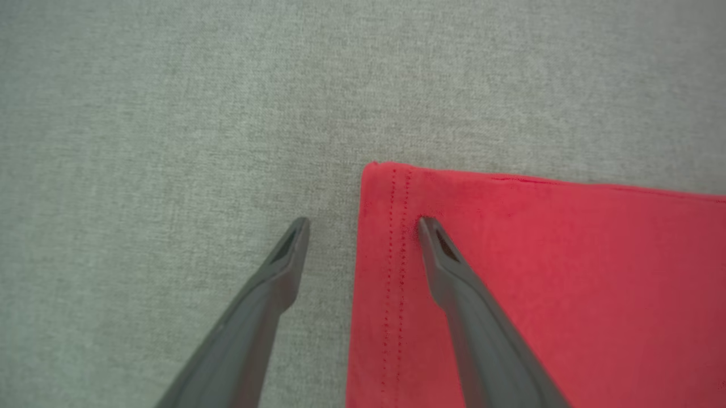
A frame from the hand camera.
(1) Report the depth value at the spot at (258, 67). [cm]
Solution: Close to 11.3 centimetres.
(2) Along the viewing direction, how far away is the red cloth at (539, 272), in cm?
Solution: 9.4 centimetres.
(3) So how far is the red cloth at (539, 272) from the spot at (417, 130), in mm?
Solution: Approximately 66 millimetres.
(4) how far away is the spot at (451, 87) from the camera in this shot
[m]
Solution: The camera is 0.108 metres from the spot at (451, 87).
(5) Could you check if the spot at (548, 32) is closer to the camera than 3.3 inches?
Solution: No
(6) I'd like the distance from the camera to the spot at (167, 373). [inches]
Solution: The camera is 3.8 inches from the spot at (167, 373).
